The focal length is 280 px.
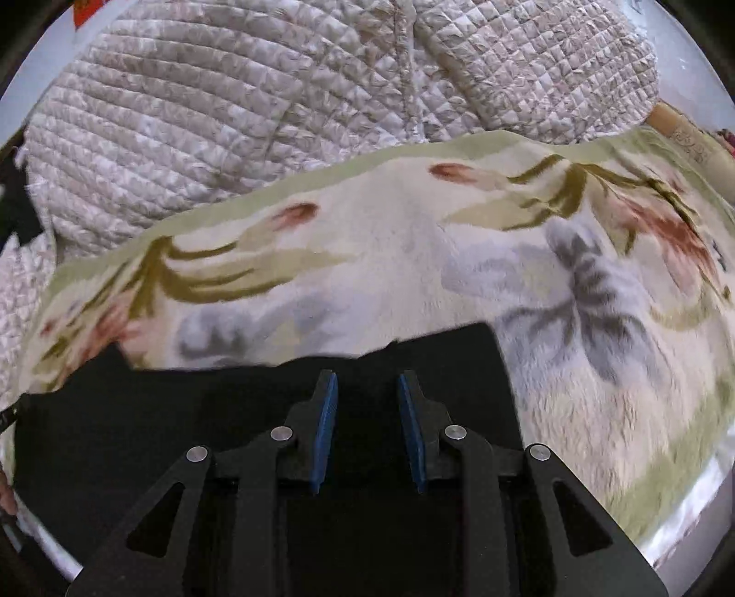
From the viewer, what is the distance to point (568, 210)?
0.227 m

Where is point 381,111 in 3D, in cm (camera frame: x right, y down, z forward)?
(2.4, -28.8, 34.1)

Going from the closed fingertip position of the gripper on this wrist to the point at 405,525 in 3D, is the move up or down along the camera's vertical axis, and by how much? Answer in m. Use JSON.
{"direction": "down", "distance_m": 0.059}

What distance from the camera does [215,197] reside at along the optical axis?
0.379 metres

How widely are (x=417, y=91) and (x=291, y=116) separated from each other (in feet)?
0.605

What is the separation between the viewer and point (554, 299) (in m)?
0.163

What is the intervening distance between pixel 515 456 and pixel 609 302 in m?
0.153

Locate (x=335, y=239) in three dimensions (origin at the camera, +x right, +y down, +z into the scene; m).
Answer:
(-0.027, -0.061, 0.247)

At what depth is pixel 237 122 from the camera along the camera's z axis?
0.304 meters

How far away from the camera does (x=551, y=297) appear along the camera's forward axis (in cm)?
16.4

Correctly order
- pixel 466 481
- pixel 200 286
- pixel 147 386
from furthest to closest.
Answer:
pixel 200 286
pixel 147 386
pixel 466 481

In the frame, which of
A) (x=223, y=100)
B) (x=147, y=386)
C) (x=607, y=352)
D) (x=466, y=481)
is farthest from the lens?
(x=223, y=100)

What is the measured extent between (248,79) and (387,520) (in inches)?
18.06

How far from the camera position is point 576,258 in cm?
17.6

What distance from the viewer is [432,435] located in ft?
0.255

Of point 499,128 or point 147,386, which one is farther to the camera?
point 499,128

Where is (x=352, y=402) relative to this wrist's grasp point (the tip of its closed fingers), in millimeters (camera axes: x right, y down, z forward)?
(-8, 10, 4)

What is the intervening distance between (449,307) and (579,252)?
0.126 m

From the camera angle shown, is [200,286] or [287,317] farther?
[200,286]

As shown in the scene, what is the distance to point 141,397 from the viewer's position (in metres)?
0.151

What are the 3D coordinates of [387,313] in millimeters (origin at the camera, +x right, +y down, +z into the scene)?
(14, 3, 190)

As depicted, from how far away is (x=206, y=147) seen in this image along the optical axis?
0.326 m

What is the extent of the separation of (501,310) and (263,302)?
0.174m

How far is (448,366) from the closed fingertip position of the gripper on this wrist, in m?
0.043

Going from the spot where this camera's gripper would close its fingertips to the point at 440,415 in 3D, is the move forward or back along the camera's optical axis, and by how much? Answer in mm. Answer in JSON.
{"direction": "back", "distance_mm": 43}

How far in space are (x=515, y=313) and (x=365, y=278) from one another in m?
0.111

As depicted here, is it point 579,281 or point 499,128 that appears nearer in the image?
point 579,281
